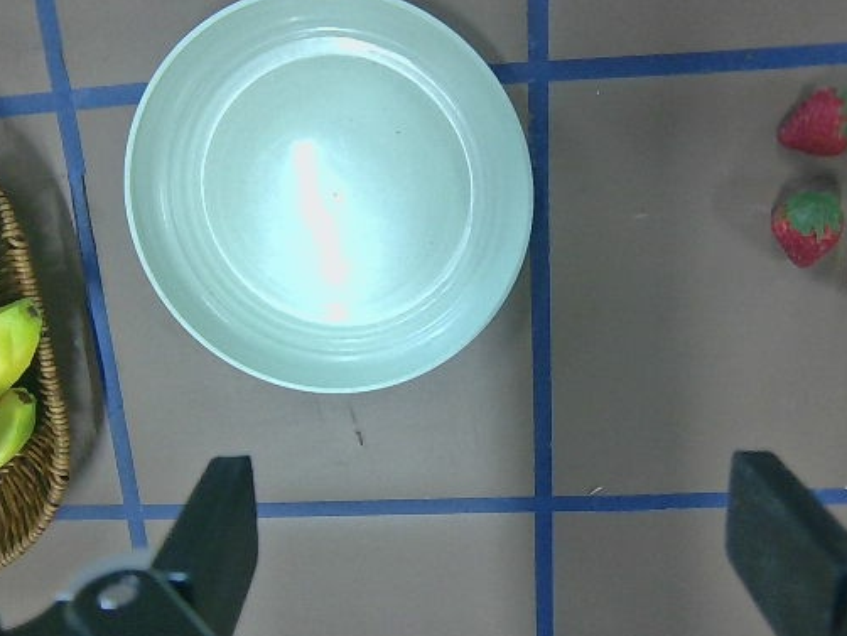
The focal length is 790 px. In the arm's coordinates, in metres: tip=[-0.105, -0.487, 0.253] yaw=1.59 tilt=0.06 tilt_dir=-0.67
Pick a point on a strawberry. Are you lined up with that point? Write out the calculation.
Strawberry: at (827, 122)
Where the gripper would land: (485, 240)
Offset right in the image ~ 0.157 m
Offset up in the image ~ 0.055 m
Image right, in the arm's axes = (cos(yaw), sin(yaw)) = (cos(1.59), sin(1.59)) = (-0.019, 1.000)
Image up, in the arm's axes = (-sin(yaw), cos(yaw)) = (-1.000, -0.019)
Move = offset right * image right + offset up * image up = 0.157 * (-0.019, 1.000) + 0.055 * (-1.000, -0.019) = (-0.058, 0.156) m
New position = tip + move = (-0.105, -0.487) + (-0.058, 0.156) = (-0.163, -0.331) m
Length of the move = sqrt((-0.058)**2 + 0.156**2) = 0.166 m
Lined up (within 0.02 m)? 0.166 >= 0.02, so no
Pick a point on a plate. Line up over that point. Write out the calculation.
Plate: at (328, 177)
Where the gripper would land: (485, 240)
Offset right in the image ~ -0.077 m
Offset up in the image ~ 0.030 m
Image right, in the arm's axes = (cos(yaw), sin(yaw)) = (cos(1.59), sin(1.59)) = (-0.019, 1.000)
Image up, in the arm's axes = (-sin(yaw), cos(yaw)) = (-1.000, -0.019)
Move = offset right * image right + offset up * image up = -0.077 * (-0.019, 1.000) + 0.030 * (-1.000, -0.019) = (-0.029, -0.078) m
New position = tip + move = (-0.105, -0.487) + (-0.029, -0.078) = (-0.134, -0.565) m
Length of the move = sqrt((-0.029)**2 + (-0.078)**2) = 0.083 m
Already lined up (within 0.02 m)? 0.083 >= 0.02, so no
